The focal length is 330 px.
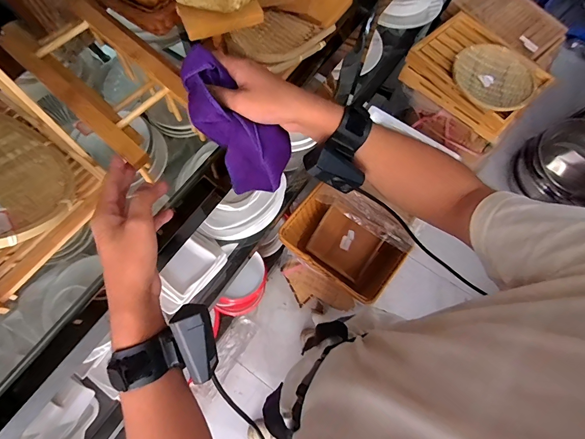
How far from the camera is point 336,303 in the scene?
1.23 meters

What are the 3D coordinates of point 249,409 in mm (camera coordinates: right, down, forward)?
(-170, 731, 1271)

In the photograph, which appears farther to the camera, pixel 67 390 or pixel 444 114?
pixel 444 114

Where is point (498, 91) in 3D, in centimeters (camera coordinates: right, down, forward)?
(61.3, -38.1, 101.8)

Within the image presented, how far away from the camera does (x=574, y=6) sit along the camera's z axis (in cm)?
190.2

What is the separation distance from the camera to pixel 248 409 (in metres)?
1.27

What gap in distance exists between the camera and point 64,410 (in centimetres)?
67.5

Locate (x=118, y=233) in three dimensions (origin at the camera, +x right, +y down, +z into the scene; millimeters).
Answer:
(-161, 13, 299)

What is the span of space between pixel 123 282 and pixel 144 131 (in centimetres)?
65.9

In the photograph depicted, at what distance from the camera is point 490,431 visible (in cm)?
20.3

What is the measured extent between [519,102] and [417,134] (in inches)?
11.31

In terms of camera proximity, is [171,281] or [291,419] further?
[171,281]

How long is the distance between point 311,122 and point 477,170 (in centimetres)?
157.7

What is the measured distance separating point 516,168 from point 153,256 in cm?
175.4

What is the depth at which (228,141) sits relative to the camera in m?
0.38

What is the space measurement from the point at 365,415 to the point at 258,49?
0.51 meters

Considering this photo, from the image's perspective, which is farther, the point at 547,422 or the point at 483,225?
the point at 483,225

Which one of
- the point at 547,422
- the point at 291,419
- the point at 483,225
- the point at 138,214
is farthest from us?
the point at 291,419

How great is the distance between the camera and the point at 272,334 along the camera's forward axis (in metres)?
1.38

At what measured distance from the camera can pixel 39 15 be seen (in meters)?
0.45

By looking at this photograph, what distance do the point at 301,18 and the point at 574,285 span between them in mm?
524

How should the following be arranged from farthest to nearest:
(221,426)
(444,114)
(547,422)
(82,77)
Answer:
(221,426) → (444,114) → (82,77) → (547,422)

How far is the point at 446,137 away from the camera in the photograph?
1.16 meters
